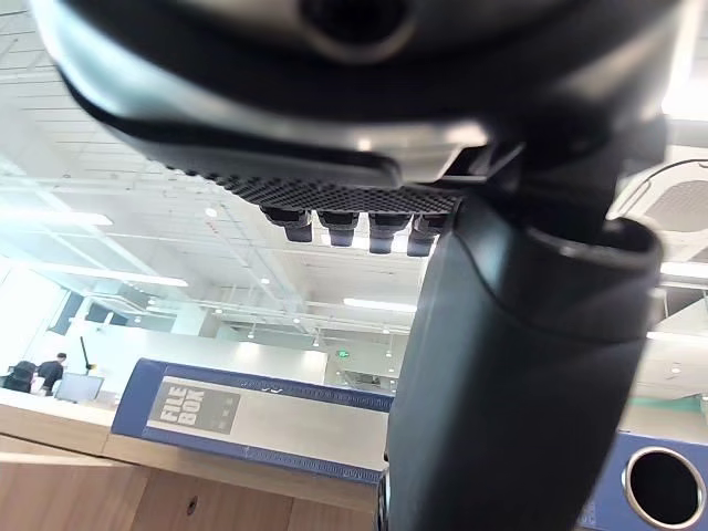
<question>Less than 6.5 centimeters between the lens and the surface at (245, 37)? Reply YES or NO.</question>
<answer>YES.</answer>
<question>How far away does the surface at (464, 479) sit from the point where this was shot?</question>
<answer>~5.0 centimeters.</answer>
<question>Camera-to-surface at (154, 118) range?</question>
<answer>~4.6 centimeters.</answer>
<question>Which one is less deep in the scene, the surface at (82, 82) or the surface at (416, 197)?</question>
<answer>The surface at (82, 82).</answer>
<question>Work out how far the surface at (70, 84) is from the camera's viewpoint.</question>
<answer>~4.5 centimeters.</answer>
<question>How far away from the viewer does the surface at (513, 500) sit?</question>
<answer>~4.9 centimeters.</answer>
